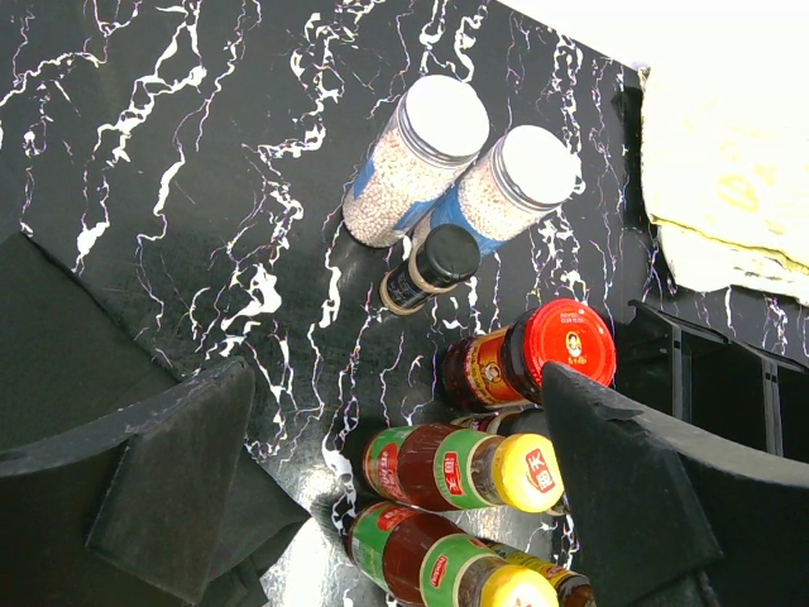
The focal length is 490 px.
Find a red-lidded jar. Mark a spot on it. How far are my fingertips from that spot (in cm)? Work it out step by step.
Where the fingertips would meet: at (399, 372), depth ≈ 14.9 cm
Red-lidded jar: at (489, 372), depth ≈ 34.7 cm
Ahead = object depth - fingertip depth = 34.7 - 14.9 = 19.8 cm
Right of the fingertips ≈ 6.1 cm
Down from the fingertips ≈ 2.6 cm
Total distance = sqrt(ahead^2 + right^2 + down^2) = sqrt(19.8^2 + 6.1^2 + 2.6^2) = 20.9 cm
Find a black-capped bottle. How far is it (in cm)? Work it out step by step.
Pixel: (445, 259)
Edges: (411, 253), (448, 291)
Size in pixels = sqrt((448 - 411)^2 + (291 - 253)^2) = 53 px
Physical size ≈ 3.7 cm
Depth = focal length * physical size / size in pixels = 490 * 3.7 / 53 = 34.2 cm
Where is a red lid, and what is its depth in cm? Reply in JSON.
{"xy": [565, 331], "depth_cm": 30.7}
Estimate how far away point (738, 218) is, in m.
0.588
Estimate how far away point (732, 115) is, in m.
0.620
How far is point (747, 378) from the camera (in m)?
0.464
